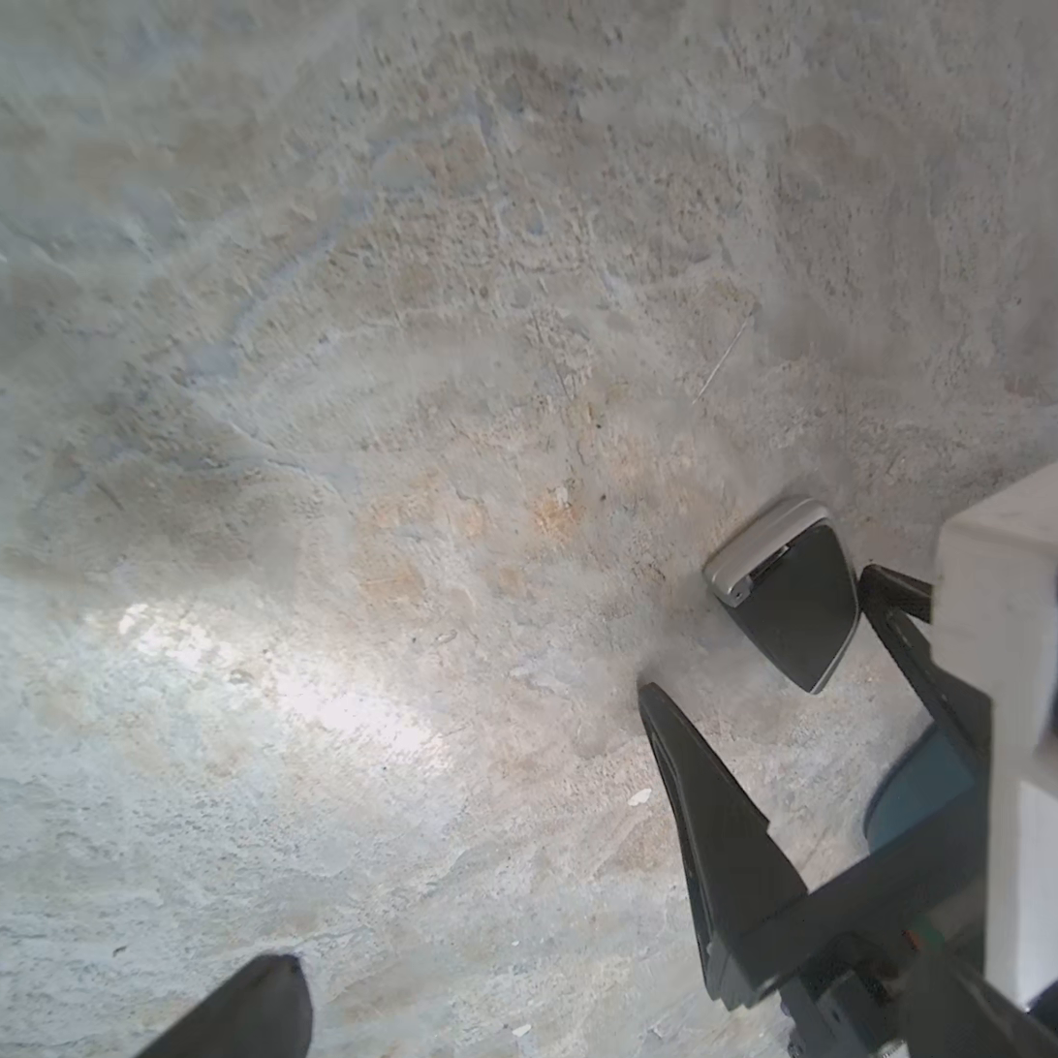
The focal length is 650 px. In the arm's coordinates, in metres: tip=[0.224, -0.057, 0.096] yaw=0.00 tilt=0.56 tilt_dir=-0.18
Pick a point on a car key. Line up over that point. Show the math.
Car key: pixel (796, 593)
Where the gripper would land: (426, 661)
Gap right in the picture ≈ 0.106 m
Gap up in the picture ≈ -0.007 m, after correcting for the viewing angle (in raw pixels, the point is above the landing spot)
Picture right, in the arm's axes = (cos(yaw), sin(yaw)) = (cos(0.00), sin(0.00)) = (1.000, 0.000)
Picture up, in the arm's axes = (-sin(yaw), cos(yaw)) = (0.000, 1.000)
Move = gap right × picture right + gap up × picture up = 0.106 × (1.000, 0.000) + (-0.007) × (0.000, 1.000) = (0.106, -0.007) m
Goal = tip + move = (0.224, -0.057) + (0.106, -0.007) = (0.330, -0.064) m
Length of the move = √(0.106² + (-0.007)²) = 0.106 m
Already lined up (within 0.02 m)? 0.106 ≥ 0.02, so no
